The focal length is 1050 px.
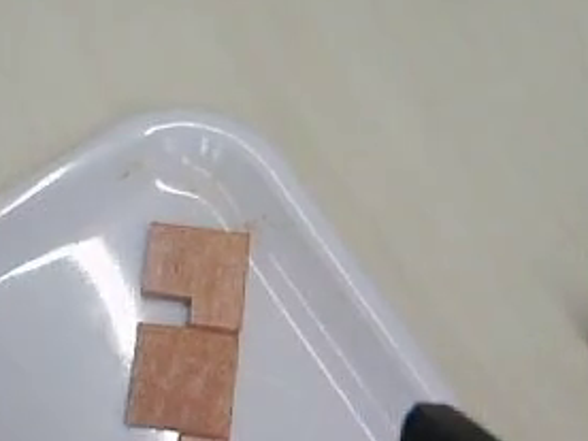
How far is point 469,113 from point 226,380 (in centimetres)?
9.9

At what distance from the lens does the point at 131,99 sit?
0.277m

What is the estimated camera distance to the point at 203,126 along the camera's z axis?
0.888ft

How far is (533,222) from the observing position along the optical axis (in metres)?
0.285

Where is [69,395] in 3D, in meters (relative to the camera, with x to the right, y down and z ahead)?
(-0.054, 0.042, 0.249)

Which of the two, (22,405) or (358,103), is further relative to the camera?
(358,103)

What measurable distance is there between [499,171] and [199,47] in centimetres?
8.6

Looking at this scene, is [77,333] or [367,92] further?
[367,92]

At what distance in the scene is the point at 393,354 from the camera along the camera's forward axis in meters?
0.262

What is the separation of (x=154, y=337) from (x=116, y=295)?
0.049ft

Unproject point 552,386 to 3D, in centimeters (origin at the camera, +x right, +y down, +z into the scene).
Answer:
(6.3, 4.1, 27.2)

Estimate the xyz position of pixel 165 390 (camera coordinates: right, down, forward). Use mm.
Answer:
(-31, 41, 251)

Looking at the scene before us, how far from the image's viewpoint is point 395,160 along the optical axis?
28.4 cm

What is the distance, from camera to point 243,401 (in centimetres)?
25.7

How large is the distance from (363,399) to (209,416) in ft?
0.125

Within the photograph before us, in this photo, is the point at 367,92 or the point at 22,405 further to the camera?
the point at 367,92

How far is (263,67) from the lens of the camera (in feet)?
0.941

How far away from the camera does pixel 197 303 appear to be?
25.8cm

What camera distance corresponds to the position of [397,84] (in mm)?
291

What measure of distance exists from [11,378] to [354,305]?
8.6cm

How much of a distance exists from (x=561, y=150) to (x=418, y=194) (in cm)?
4.1
